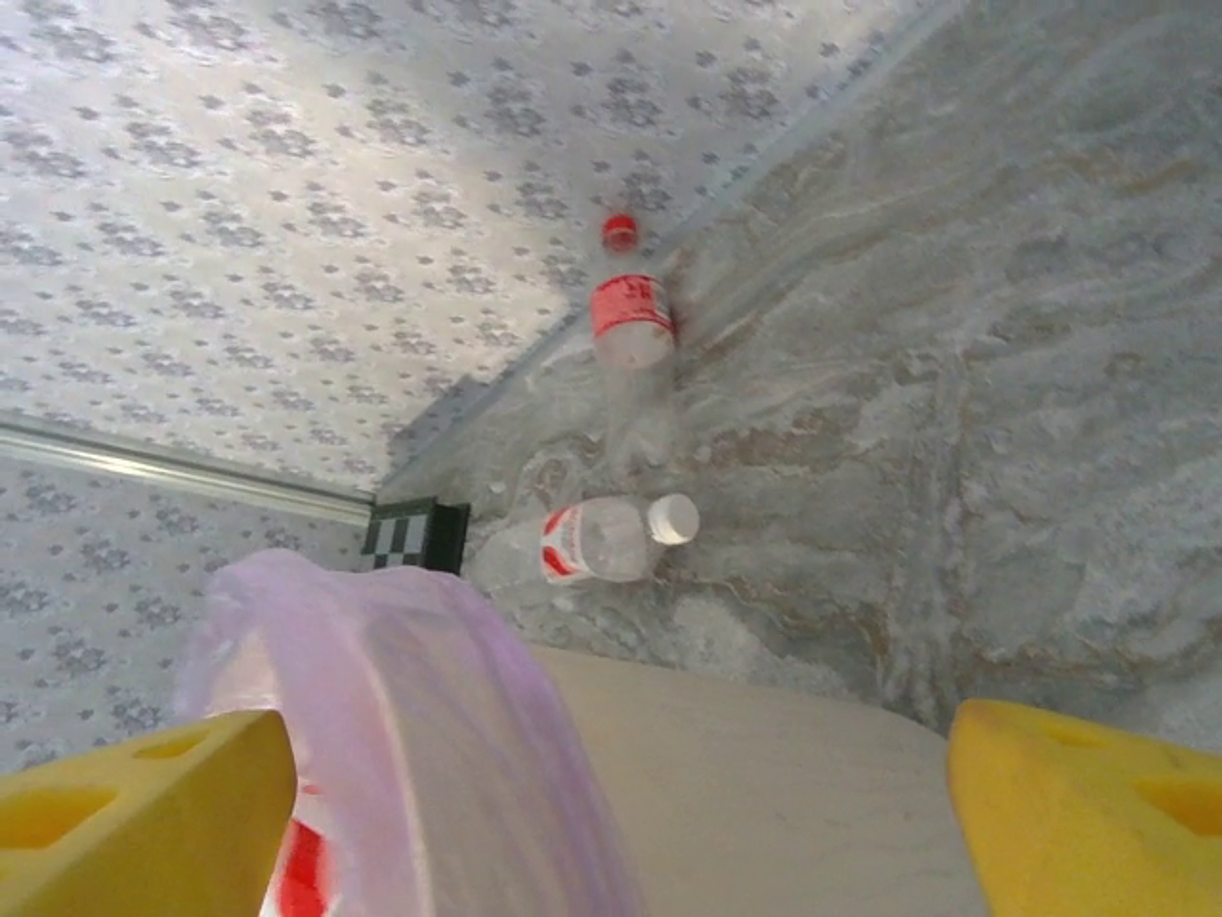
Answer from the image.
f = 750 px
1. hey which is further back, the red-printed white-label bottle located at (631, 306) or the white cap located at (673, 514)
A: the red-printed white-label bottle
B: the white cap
A
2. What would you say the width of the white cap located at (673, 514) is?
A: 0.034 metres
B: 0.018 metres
A
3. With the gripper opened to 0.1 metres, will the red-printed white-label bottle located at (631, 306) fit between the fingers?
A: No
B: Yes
B
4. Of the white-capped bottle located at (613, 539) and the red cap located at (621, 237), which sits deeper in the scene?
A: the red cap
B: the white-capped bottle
A
